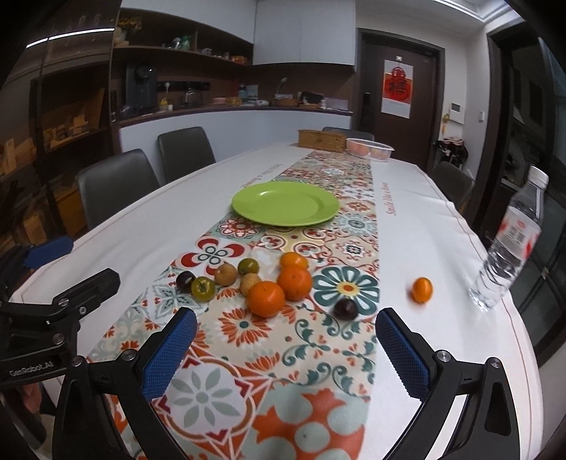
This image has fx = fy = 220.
<question>Which is farther out, the small orange at 422,289 or the point at 181,363?</question>
<answer>The small orange at 422,289.</answer>
<question>Which is farther out, the point at 286,85 or the point at 350,219?</question>
<answer>The point at 286,85.</answer>
<question>Which is farther out, the point at 413,125 or the point at 431,343?</question>
<answer>The point at 413,125.</answer>
<question>Which is farther out, the point at 344,369 or the point at 244,238?</question>
<answer>The point at 244,238.</answer>
<question>What is the Euclidean distance between the small orange at 422,289 and the point at 344,369?</question>
<answer>~14.4 cm.</answer>
